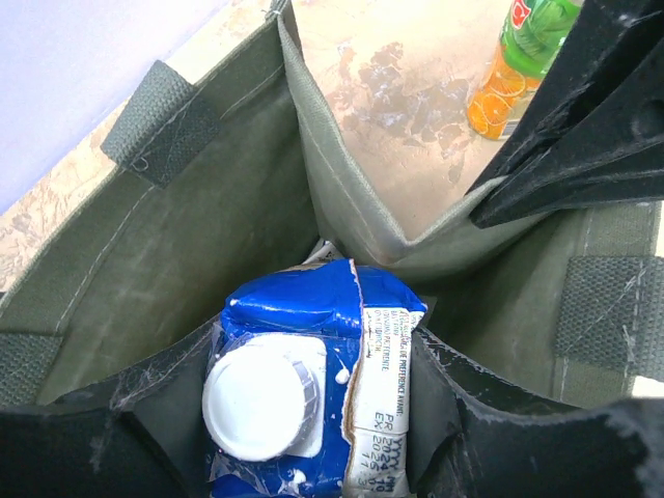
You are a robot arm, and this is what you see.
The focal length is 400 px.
Question: please estimate depth for the point at (580, 319)
In millimetres, please. Answer in JSON.
Answer: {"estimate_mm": 147}

Question: What's the distance from my viewpoint to the point at (36, 220), in millimetres? Answer in JSON.
Answer: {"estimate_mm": 460}

Question: Find which of the point at (2, 334) and the point at (87, 155) lies farther from the camera. Answer in JSON.
Answer: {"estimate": "point at (87, 155)"}

Question: For this image, determine the depth of the point at (396, 443). In millimetres, please. Answer in JSON.
Answer: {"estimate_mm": 105}

Question: Camera distance of the point at (556, 25), in millimetres? Answer in JSON.
Answer: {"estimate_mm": 251}

Question: Tell me how far into the scene the point at (566, 285) sits, measured from the camera. In millimetres, please. Answer in JSON.
Answer: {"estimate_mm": 157}

Question: what's the real distance the point at (580, 319) to the point at (556, 25)
In millimetres, please. Answer in JSON.
Answer: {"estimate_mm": 203}

Question: How far from the point at (87, 155) is the point at (566, 285), in millimetres? Answer in JSON.
Answer: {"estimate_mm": 504}

